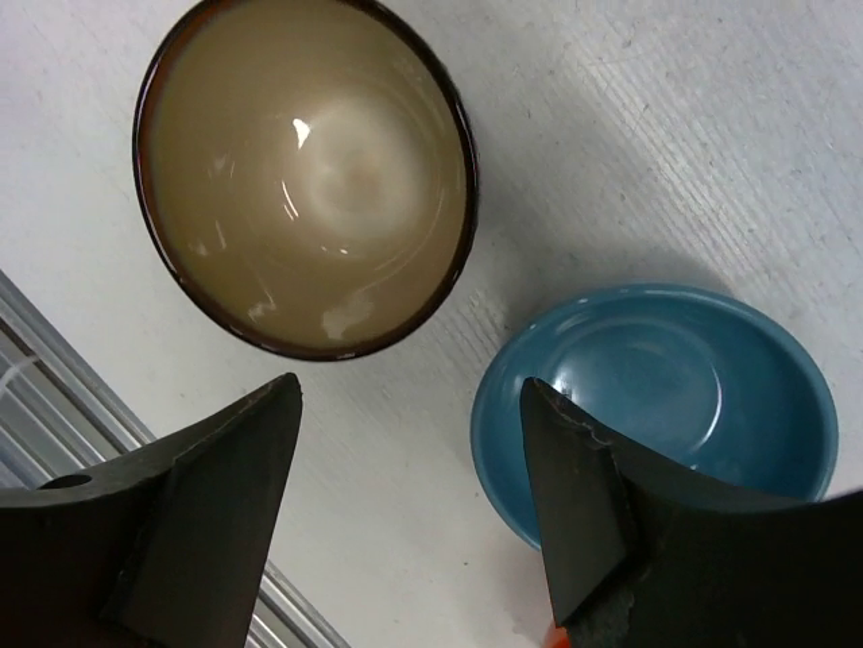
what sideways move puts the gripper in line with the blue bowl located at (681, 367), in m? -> Roughly 0.102 m right.
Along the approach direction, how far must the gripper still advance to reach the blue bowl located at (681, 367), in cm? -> Still 3.6 cm.
